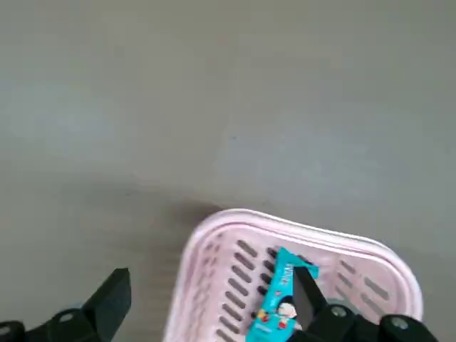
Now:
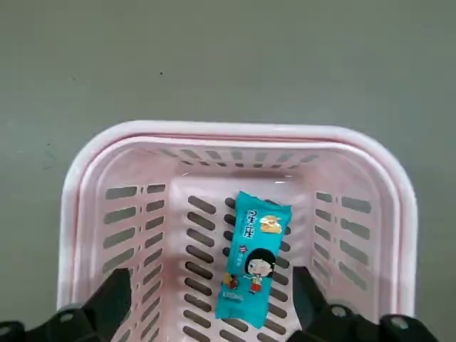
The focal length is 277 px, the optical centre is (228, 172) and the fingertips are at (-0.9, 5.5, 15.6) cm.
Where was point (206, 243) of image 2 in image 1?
[245, 279]
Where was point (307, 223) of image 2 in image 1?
[328, 280]
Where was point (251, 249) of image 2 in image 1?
[284, 294]
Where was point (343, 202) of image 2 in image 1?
[366, 281]
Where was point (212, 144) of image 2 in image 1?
[285, 238]
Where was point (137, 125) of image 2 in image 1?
[242, 218]
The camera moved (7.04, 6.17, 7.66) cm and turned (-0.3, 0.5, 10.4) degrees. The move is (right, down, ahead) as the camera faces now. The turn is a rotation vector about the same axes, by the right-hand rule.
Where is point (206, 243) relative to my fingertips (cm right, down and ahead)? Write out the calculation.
Same point in image 1: (245, 279)
Lens distortion: small
With the camera's turn undone = (245, 279) rotated by (0.3, -0.5, -10.4) degrees = (261, 273)
Parallax in x = 261 - 206 = 55 px
Pixels from centre = 261 - 228 = 33 px
Depth = (focal length · move right - pixels from centre · move ahead) / parallax = (277 · 7.04 - 33 · 7.66) / 55 = (1950.08 - 252.78) / 55 = 1697.3 / 55 = 30.9 cm
Right of the camera = (x - centre x) · depth / focal length = (206 - 228) · 30.9 / 277 = -2.5 cm
Down from the camera = (y - centre y) · depth / focal length = (243 - 172) · 30.9 / 277 = 7.9 cm
Offset = (right, down, depth) - fingertips = (-2.5, 7.9, 30.9) - (-0.9, 5.5, 15.6) = (-1.6, 2.4, 15.3) cm
If I closed now, would that point be between the fingertips? no
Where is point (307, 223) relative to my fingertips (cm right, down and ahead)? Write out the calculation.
Same point in image 1: (328, 280)
Lens distortion: small
With the camera's turn undone = (328, 280) rotated by (0.3, -0.5, -10.4) degrees = (343, 258)
Parallax in x = 343 - 307 = 36 px
Pixels from centre = 343 - 228 = 115 px
Depth = (focal length · move right - pixels from centre · move ahead) / parallax = (277 · 7.04 - 115 · 7.66) / 36 = (1950.08 - 880.9) / 36 = 1069.18 / 36 = 29.7 cm
Right of the camera = (x - centre x) · depth / focal length = (307 - 228) · 29.7 / 277 = 8.5 cm
Down from the camera = (y - centre y) · depth / focal length = (223 - 172) · 29.7 / 277 = 5.5 cm
Offset = (right, down, depth) - fingertips = (8.5, 5.5, 29.7) - (-0.9, 5.5, 15.6) = (9.4, 0.0, 14.1) cm
If I closed now, would that point be between the fingertips? no
